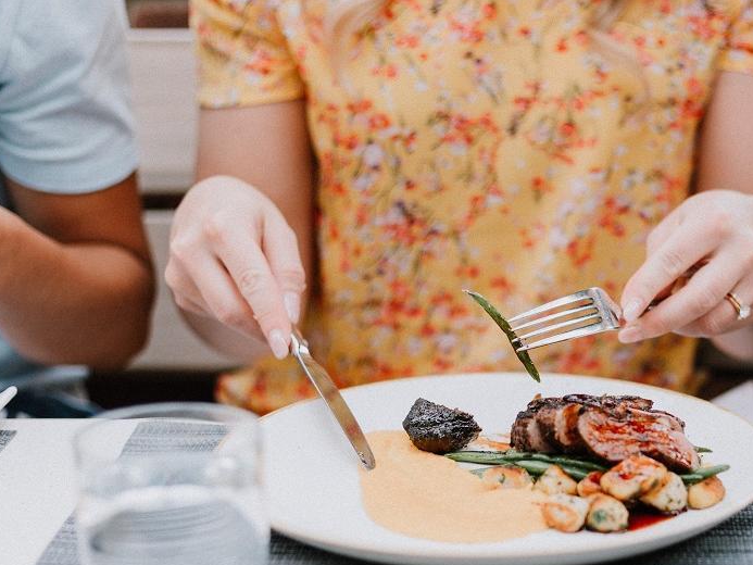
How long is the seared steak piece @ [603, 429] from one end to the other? Best guess, 9.5 centimeters.
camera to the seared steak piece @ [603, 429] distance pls Close to 91.9 centimeters.
